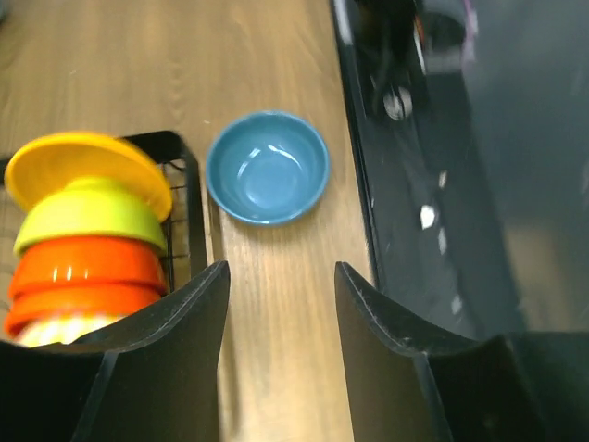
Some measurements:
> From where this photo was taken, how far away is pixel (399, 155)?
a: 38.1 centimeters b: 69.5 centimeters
a
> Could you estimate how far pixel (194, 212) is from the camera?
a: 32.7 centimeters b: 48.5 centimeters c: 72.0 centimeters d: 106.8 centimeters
a
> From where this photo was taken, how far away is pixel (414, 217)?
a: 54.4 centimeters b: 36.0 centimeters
b
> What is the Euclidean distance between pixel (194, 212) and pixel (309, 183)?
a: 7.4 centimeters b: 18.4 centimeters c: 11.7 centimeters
c
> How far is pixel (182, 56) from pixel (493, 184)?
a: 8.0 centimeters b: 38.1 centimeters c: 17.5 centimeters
b
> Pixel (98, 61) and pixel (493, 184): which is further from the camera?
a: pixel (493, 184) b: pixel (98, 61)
b
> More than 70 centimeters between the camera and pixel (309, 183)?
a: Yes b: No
b
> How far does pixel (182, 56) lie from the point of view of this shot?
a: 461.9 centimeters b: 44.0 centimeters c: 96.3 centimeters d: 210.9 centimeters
b
